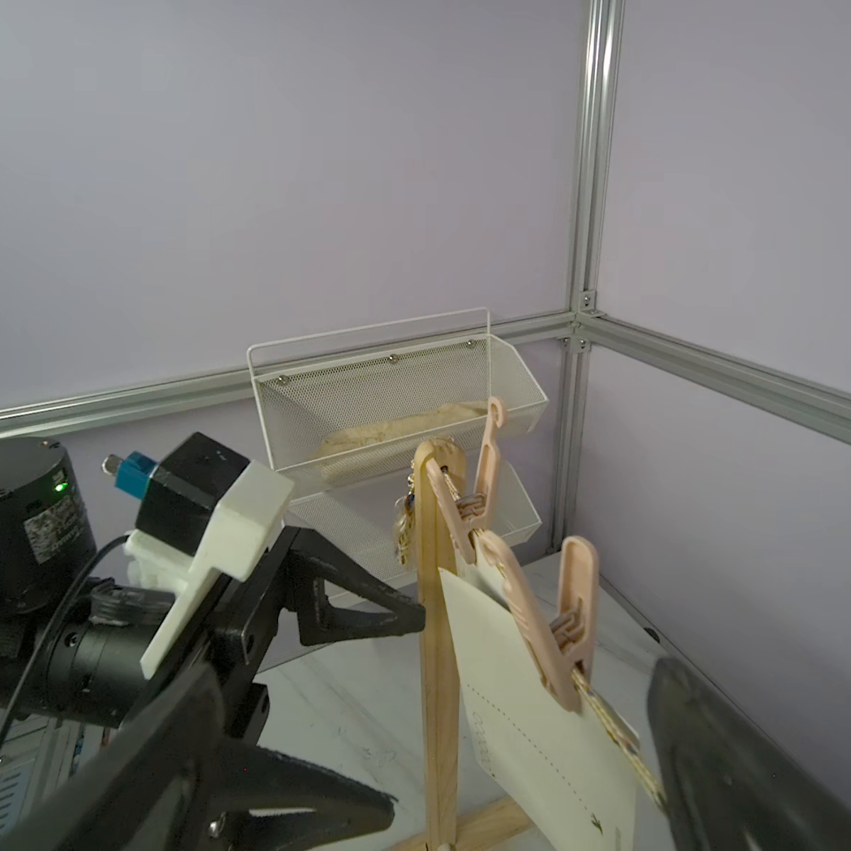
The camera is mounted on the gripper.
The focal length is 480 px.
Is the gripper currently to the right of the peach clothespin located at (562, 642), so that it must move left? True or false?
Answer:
false
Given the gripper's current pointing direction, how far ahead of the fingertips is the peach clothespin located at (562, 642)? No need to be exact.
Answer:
0.05 m
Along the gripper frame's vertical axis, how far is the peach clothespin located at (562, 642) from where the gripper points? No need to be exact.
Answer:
0.05 m down
